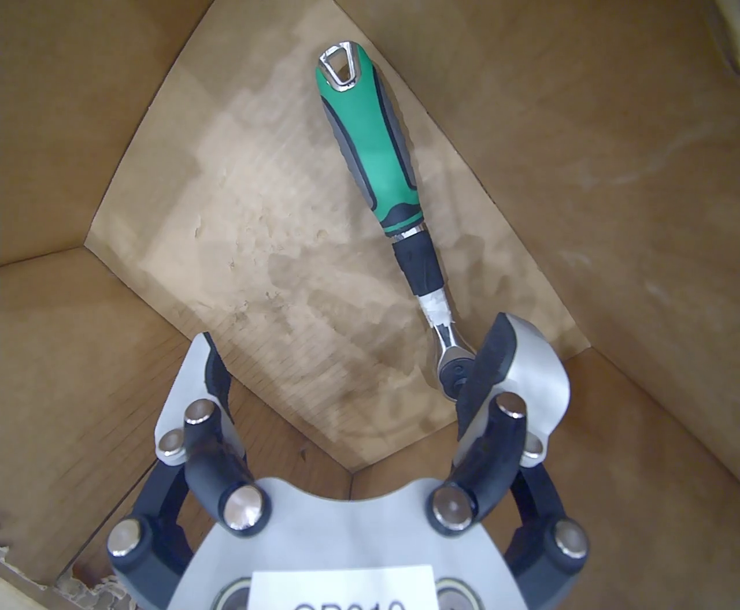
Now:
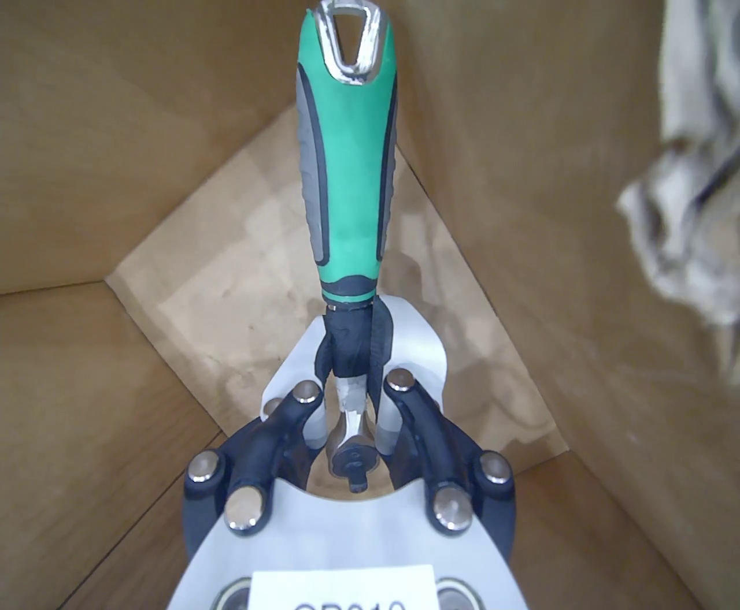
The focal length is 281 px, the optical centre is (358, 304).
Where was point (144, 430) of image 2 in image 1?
[150, 380]
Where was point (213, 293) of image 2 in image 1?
[186, 235]
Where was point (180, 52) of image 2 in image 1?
out of view
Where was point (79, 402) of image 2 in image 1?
[78, 360]
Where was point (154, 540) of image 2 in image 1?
hidden
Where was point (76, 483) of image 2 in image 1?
[84, 434]
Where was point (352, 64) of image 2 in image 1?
moved
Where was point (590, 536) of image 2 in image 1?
[619, 434]
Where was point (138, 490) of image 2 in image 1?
[151, 435]
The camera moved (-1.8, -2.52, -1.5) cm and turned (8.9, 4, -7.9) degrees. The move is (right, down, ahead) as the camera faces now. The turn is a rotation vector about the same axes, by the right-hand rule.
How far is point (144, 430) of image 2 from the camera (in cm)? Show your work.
Match in image 1: (150, 380)
Lens distortion: small
With the camera's turn undone = (150, 380) rotated by (-8.9, -4, 7.9) degrees = (93, 400)
Disparity in x = 93 - 144 = -51 px
Pixels from centre = 93 - 358 = -265 px
Depth = (focal length * move right - pixels from centre * move ahead) / disparity = (281 * (-1.8) - (-265) * (-1.5)) / (-51) = (-505.8 - 397.5) / (-51) = -903.3 / (-51) = 17.7 cm
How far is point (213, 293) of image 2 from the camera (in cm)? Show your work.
Match in image 1: (186, 235)
Lens distortion: small
With the camera's turn undone = (186, 235) rotated by (-8.9, -4, 7.9) degrees = (173, 253)
Disparity in x = 173 - 213 = -40 px
Pixels from centre = 173 - 358 = -185 px
Depth = (focal length * move right - pixels from centre * move ahead) / disparity = (281 * (-1.8) - (-185) * (-1.5)) / (-40) = (-505.8 - 277.5) / (-40) = -783.3 / (-40) = 19.6 cm
